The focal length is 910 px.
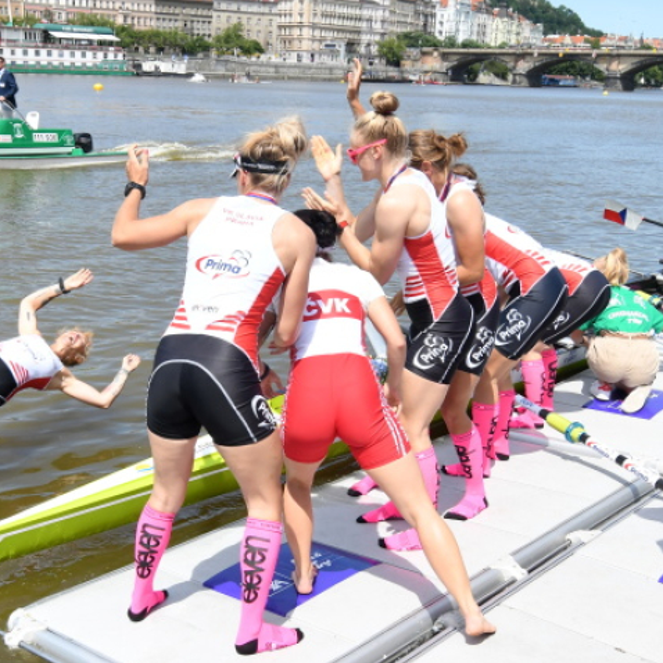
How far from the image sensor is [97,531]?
5867 mm

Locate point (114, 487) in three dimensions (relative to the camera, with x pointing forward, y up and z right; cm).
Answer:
(591, -102, -142)

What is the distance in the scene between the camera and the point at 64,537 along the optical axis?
569cm

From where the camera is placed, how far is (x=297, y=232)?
3.63 meters

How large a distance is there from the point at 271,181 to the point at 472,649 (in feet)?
7.53

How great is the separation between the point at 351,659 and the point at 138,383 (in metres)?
5.39

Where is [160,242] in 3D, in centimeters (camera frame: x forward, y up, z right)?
(370, 37, -70)

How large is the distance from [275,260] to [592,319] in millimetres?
4621

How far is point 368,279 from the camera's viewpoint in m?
4.12

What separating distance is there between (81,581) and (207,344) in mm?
2503

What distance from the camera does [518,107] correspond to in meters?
77.2

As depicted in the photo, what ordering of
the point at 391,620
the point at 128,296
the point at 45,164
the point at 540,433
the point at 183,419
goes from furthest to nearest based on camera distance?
the point at 45,164
the point at 128,296
the point at 540,433
the point at 391,620
the point at 183,419

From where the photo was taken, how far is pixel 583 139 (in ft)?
154

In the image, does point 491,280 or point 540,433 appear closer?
point 491,280

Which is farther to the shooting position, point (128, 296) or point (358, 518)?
point (128, 296)

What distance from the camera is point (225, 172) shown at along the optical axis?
2677 centimetres

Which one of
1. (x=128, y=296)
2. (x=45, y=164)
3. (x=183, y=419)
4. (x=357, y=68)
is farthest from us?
(x=45, y=164)

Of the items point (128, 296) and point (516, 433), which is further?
point (128, 296)

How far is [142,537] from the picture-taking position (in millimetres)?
3986

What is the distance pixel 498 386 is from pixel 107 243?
1112cm

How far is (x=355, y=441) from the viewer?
154 inches

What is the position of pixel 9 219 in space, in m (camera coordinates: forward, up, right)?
(17.59, 2.19, -6.31)

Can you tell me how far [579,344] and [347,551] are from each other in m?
4.54
